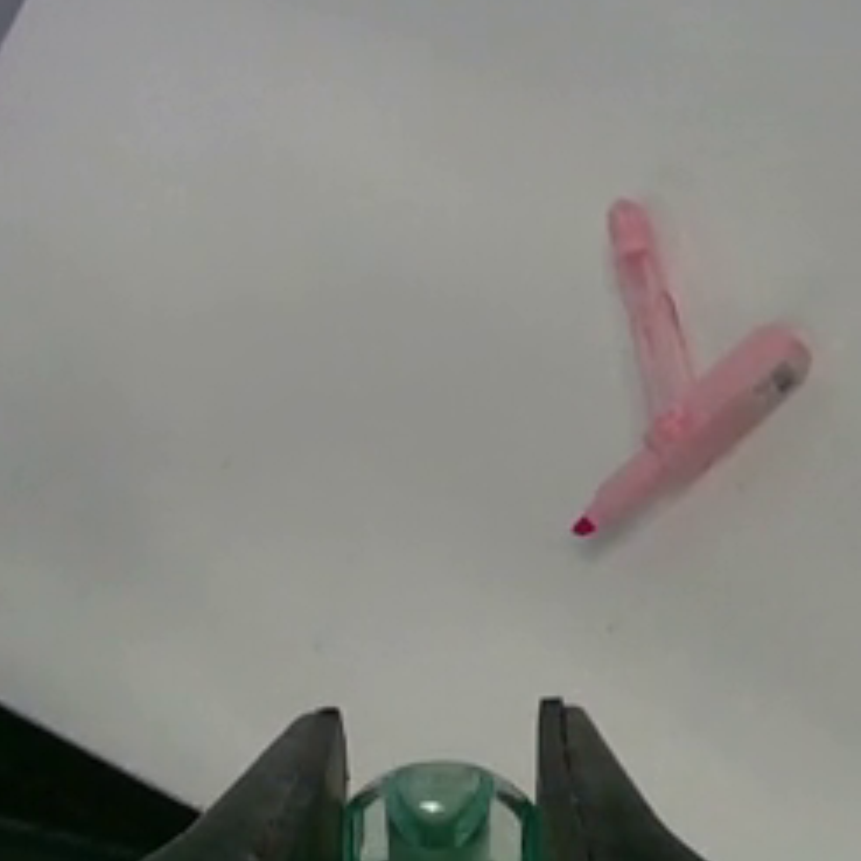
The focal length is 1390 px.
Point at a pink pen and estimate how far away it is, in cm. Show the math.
Location: (771, 362)
Edges: (581, 534), (799, 338)
Size in the image = √((799 - 581)² + (534 - 338)²) = 293 px
Real size ≈ 8.0 cm
Depth = focal length × real size / size in the image = 1390 × 8.0 / 293 = 38.0 cm
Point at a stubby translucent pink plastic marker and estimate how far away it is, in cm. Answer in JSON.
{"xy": [701, 414], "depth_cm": 36.8}
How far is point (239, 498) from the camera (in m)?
0.476
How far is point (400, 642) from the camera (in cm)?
42.6
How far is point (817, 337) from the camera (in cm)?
37.4
